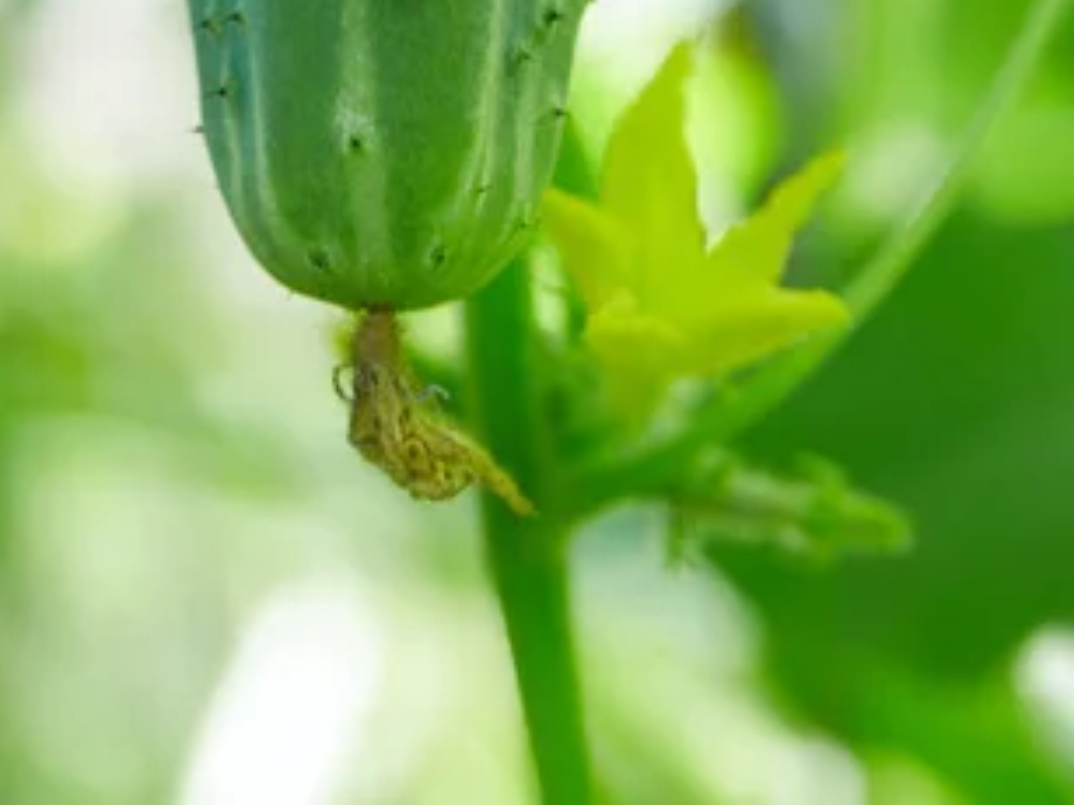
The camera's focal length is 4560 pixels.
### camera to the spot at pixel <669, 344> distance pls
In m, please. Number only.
0.445

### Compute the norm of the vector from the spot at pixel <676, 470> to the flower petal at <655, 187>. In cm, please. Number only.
3.1

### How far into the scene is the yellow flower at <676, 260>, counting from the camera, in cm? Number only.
44.8

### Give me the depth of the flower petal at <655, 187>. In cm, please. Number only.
44.9

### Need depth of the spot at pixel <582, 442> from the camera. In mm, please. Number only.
459

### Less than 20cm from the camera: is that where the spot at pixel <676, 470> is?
No.

